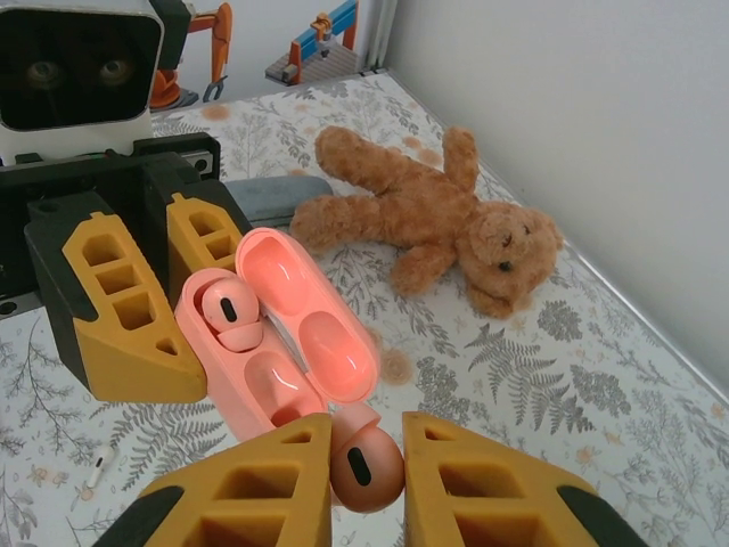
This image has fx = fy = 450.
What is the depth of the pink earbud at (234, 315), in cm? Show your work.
Physical size ≈ 2.2 cm
Endpoints: (217, 281), (251, 348)
Size in pixels = √((251 - 217)² + (348 - 281)²) = 75 px
Distance from the camera = focal length × physical size / size in pixels = 450 × 2.2 / 75 = 13.2 cm
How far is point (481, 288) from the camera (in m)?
0.536
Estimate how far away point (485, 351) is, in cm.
50.9
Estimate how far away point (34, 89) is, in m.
0.120
